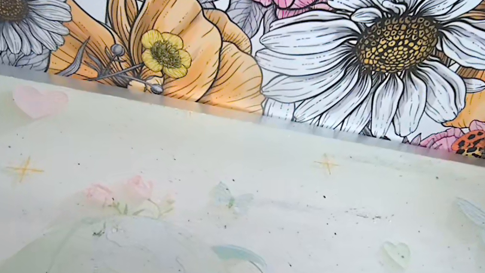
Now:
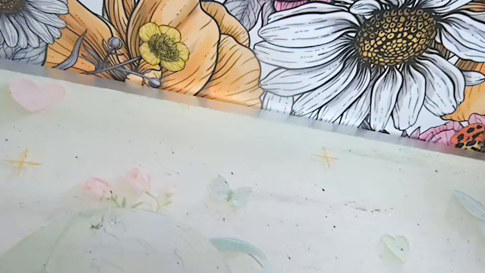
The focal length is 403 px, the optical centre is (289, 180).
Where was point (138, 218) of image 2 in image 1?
[140, 225]
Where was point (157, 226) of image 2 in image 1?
[159, 232]
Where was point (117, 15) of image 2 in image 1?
[120, 22]
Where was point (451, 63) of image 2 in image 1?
[452, 70]
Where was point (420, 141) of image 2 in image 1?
[421, 148]
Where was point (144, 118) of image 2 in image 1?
[146, 124]
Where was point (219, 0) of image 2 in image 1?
[222, 8]
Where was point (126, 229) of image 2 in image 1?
[128, 236]
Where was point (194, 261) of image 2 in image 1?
[195, 268]
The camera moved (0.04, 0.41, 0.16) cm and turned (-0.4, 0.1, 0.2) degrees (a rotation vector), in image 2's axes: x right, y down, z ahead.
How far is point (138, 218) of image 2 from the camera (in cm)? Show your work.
Match in image 1: (140, 225)
Lens distortion: small
With the camera's turn undone = (140, 225) rotated by (0.4, -0.1, -0.2) degrees = (139, 223)
Shift in y = 223 - 218 = 5 px, too small to triangulate
Depth ≈ 37.8 cm
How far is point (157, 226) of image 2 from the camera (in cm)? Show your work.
Match in image 1: (159, 232)
Lens distortion: small
With the camera's turn undone = (159, 232) rotated by (0.4, -0.1, -0.2) degrees = (159, 230)
Shift in y = 230 - 226 = 4 px, too small to triangulate
Depth ≈ 37.9 cm
